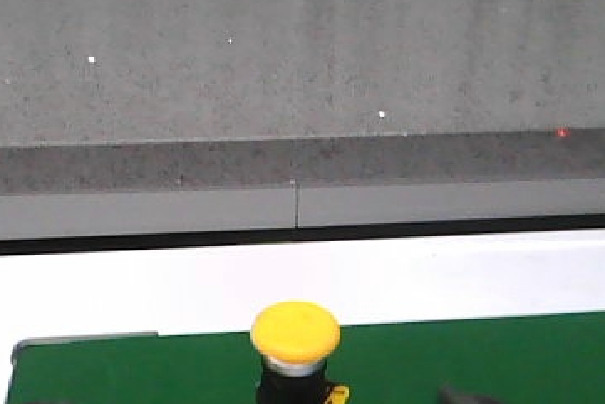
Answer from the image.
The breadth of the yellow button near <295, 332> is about 3.8 cm.
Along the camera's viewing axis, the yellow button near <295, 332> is 34.8 cm out.
